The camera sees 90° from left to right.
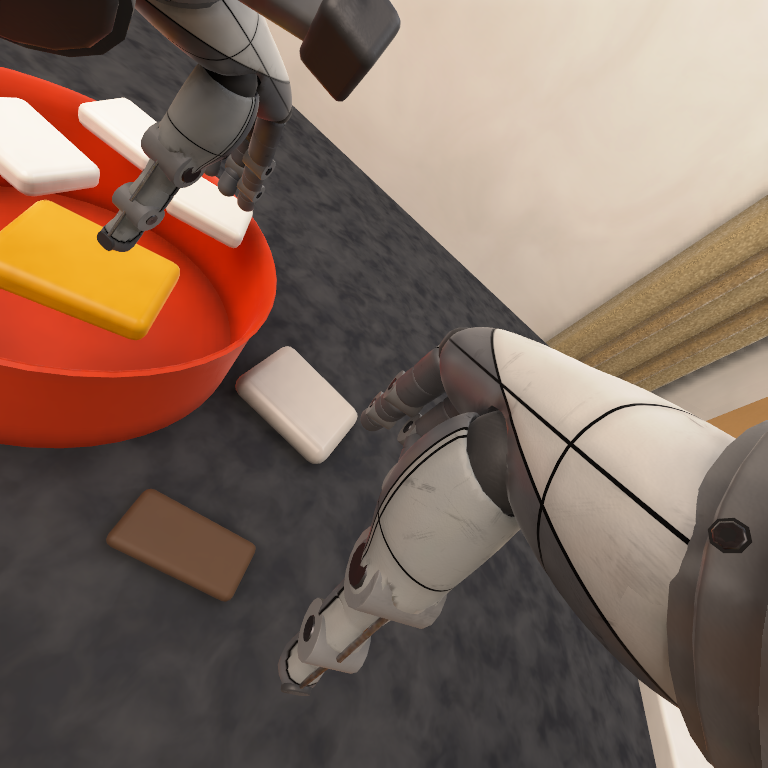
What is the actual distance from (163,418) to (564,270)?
1500 mm

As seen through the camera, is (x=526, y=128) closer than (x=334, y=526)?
No

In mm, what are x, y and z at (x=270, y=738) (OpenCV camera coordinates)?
(-104, 324, 347)

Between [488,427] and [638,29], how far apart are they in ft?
4.969

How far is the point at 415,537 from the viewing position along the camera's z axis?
8.9 centimetres

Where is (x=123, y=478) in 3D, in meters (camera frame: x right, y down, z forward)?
(-0.262, 0.095, 0.382)

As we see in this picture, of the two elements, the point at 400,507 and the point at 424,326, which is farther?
the point at 424,326

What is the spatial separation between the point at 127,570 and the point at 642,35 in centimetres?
162.0

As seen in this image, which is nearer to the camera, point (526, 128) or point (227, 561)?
point (227, 561)

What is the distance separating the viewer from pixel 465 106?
123.1 centimetres

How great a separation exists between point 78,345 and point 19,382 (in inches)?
6.38

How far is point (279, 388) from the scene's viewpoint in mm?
513

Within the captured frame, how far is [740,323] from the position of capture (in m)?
1.304

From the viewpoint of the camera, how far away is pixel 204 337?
20.35 inches

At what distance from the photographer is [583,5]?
3.382ft

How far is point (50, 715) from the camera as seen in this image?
279mm

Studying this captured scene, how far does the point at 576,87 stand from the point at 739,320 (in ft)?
3.098

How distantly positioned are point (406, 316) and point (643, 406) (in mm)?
833

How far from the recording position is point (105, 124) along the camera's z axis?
389mm

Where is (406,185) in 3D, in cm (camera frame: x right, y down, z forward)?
(8.4, -74.2, 142.2)

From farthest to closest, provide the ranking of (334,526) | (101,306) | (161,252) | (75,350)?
(161,252), (334,526), (75,350), (101,306)

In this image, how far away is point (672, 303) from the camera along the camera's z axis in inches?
53.53

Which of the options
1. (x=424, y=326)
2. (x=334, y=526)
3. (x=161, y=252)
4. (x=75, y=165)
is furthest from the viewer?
(x=424, y=326)
